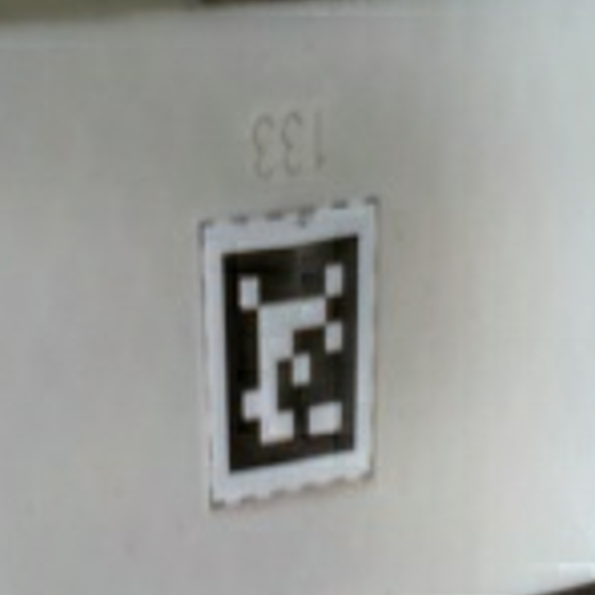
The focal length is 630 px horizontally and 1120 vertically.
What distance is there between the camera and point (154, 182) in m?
0.082

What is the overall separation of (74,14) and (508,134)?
60mm

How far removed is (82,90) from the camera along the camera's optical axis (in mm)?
78

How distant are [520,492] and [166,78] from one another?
6.7 cm

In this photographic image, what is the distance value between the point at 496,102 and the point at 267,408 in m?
0.040

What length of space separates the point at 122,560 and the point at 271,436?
24 mm

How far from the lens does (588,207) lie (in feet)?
0.320

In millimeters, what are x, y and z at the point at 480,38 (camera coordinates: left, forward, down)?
(-25, 88, -20)

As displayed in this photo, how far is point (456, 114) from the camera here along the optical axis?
3.53 inches

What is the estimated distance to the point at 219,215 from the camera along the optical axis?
0.085 meters

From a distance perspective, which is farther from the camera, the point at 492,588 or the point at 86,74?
the point at 492,588

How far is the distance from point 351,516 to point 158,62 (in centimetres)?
4.8

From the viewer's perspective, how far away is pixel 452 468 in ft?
0.330

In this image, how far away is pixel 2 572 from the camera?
0.288 ft

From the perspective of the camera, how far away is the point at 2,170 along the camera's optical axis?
7.8 centimetres

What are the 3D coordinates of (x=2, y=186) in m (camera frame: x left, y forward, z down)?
(0.037, 0.078, -0.008)

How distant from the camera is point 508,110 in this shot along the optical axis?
91 mm

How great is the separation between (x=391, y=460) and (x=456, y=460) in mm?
11

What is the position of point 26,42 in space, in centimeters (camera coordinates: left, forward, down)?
(3.2, 7.5, -1.7)

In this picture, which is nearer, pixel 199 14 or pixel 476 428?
pixel 199 14

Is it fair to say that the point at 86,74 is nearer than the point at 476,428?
Yes
